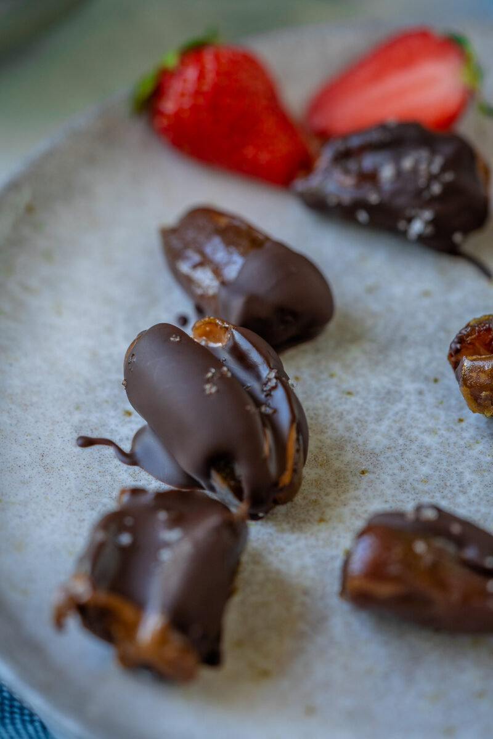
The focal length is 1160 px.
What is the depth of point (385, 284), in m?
0.249
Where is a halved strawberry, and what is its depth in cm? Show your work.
Position in the image: (399, 84)
Edges: (307, 114), (475, 60)
Size in pixels = sqrt((475 - 307)^2 + (114 - 60)^2) = 176 px
Physical size: about 4.2 cm
Distance = focal length * physical size / size in pixels = 1160 * 4.2 / 176 = 27.7 cm
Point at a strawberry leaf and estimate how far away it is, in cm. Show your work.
Position in the image: (167, 65)
Edges: (132, 100), (215, 29)
Size in pixels = sqrt((215 - 132)^2 + (100 - 29)^2) = 109 px
Physical size: about 2.6 cm
Distance = focal length * physical size / size in pixels = 1160 * 2.6 / 109 = 27.7 cm
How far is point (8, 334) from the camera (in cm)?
23.7
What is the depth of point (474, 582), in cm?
18.8
